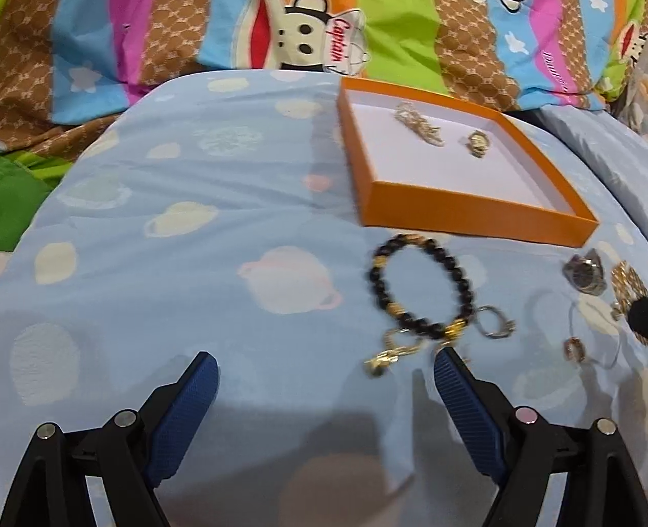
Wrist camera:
**How far off is the surface at (x=551, y=207) from whoever took this picture, in metres?**
0.241 metres

**Distance of the surface at (x=430, y=349) from the lens, in metres?**
0.141 metres

**Distance of the surface at (x=251, y=66) from camera < 0.9 metres?**
Yes

**How much is the distance from the surface at (x=430, y=349) to the surface at (x=251, y=66), in metres?**
0.453 metres

**Let me know the depth of the surface at (x=257, y=269). I need it in metres.**
0.159 metres

**What's the distance to the surface at (x=256, y=152) from the camera position, in metres?**
0.228 metres

